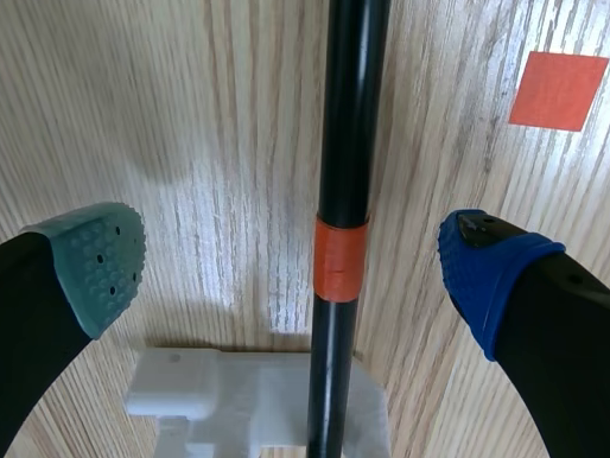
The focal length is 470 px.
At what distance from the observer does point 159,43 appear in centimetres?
10.8

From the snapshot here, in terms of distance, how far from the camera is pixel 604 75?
0.352ft

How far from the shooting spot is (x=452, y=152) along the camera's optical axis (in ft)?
0.401

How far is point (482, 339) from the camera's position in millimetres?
101

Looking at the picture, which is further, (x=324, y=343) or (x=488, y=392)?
(x=488, y=392)

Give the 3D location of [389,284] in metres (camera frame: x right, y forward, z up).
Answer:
(0.028, 0.152, -0.018)

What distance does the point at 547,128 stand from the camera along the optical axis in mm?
117

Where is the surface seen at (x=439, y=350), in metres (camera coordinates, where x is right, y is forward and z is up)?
(0.050, 0.171, -0.045)

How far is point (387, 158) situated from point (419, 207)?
0.019 m

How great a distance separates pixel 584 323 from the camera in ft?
0.236

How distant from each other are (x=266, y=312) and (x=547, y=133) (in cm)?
10.4

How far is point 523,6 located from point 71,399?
0.673ft

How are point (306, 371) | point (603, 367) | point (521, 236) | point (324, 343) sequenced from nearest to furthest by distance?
point (603, 367) < point (521, 236) < point (324, 343) < point (306, 371)

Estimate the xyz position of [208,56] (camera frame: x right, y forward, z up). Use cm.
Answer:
(-2.3, 10.9, 4.1)

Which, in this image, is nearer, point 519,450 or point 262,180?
point 262,180

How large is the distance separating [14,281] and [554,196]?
0.132m

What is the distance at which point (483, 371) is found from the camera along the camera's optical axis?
177 millimetres

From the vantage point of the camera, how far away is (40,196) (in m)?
0.134

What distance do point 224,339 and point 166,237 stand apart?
0.156 ft

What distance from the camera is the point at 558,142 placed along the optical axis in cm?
11.9

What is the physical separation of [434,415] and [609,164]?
126 mm

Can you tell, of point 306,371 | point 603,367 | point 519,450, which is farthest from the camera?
point 519,450
